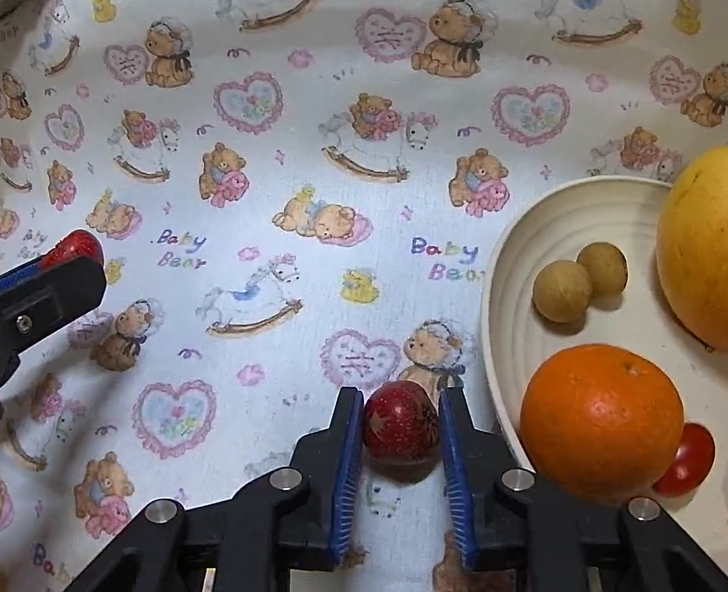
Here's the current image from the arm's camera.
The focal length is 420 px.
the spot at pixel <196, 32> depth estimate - 149 mm
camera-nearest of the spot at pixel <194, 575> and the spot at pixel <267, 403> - The spot at pixel <194, 575>
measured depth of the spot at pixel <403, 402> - 117 mm
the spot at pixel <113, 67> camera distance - 162 mm
